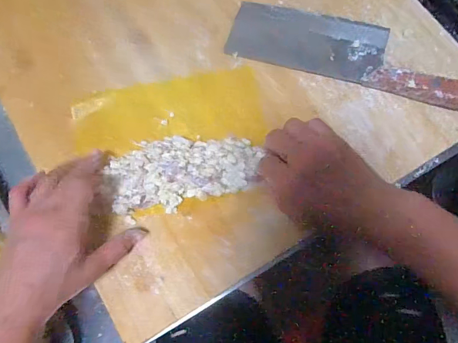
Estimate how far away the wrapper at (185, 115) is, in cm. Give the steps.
Edge pixels: (78, 151), (263, 115)
True size ≈ 20.5 cm
Size in pixels = √((263 − 78)² + (151 − 115)²) = 188 px
Focal length ≈ 360 px
Distance from the camera = focal length × true size / size in pixels = 360 × 20.5 / 188 = 39.3 cm
